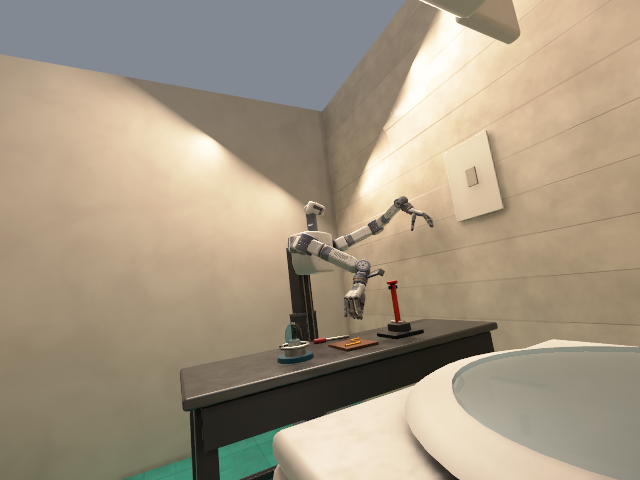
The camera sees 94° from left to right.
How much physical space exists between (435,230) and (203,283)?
1.782 m

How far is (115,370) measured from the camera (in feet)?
6.666

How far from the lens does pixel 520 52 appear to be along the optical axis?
141.2 centimetres

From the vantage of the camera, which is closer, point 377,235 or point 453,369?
point 453,369

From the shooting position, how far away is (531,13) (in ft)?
4.475

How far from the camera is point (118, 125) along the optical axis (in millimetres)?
2339

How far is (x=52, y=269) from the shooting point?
199.3cm

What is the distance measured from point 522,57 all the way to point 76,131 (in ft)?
9.430

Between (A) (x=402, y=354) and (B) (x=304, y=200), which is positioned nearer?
(A) (x=402, y=354)

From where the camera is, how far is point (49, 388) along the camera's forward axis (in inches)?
73.72

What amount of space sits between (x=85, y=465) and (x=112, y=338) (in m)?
0.762

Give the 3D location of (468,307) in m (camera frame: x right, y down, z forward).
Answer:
(0.851, 0.387, 1.708)

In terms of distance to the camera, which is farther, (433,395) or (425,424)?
(433,395)

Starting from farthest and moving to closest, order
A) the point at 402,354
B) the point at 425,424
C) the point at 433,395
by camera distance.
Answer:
the point at 402,354
the point at 433,395
the point at 425,424

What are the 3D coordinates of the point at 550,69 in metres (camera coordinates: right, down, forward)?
(1.009, -0.746, 1.304)

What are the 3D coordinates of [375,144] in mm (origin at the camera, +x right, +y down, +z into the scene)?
(451, -776, 2421)

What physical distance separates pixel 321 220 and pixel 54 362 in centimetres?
223.8

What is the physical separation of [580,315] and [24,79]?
362.8 cm

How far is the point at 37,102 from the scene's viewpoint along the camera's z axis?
2.139m

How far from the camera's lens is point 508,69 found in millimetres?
1464

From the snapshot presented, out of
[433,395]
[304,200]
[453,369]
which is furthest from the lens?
[304,200]

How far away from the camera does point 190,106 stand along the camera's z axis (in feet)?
8.587

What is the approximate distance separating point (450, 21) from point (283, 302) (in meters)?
2.309
